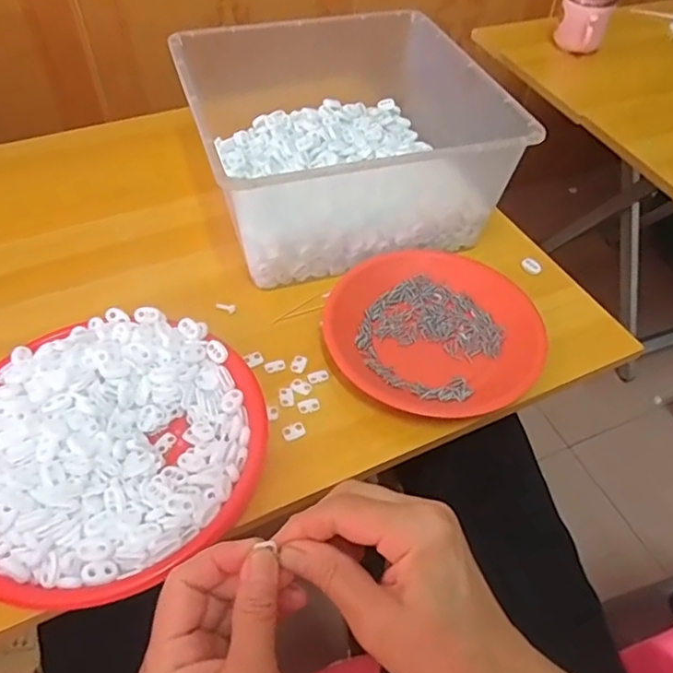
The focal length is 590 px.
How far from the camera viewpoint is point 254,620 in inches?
10.70

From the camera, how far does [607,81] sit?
3.316 ft

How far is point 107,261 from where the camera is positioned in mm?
605

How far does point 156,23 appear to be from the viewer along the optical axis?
0.88 m

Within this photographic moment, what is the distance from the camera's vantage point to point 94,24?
33.21 inches

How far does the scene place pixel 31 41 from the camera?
818 millimetres

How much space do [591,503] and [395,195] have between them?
27.02 inches

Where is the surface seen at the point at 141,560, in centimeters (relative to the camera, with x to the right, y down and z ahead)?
(-12.9, 14.8, 39.0)

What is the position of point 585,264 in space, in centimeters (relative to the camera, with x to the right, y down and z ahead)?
(49.7, -14.4, 117.4)

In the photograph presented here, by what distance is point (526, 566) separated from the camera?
1.670 ft

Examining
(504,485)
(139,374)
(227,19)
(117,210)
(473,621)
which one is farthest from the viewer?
(227,19)

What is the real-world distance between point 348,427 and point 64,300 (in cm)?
30.6

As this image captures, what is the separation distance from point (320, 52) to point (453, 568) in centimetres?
61.1

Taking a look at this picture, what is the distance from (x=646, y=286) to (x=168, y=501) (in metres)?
1.19

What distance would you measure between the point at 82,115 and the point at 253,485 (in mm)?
741

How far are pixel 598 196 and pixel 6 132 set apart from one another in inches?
39.08

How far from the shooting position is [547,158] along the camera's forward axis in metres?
1.09

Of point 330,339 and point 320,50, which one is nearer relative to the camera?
point 330,339

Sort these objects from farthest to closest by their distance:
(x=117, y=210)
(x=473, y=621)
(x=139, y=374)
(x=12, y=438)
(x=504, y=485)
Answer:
1. (x=117, y=210)
2. (x=504, y=485)
3. (x=139, y=374)
4. (x=12, y=438)
5. (x=473, y=621)

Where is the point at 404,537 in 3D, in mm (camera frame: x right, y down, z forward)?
(31, 91, 267)

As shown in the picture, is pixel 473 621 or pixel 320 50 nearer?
pixel 473 621

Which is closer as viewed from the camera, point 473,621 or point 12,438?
point 473,621

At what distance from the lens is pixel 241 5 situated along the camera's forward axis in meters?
0.90
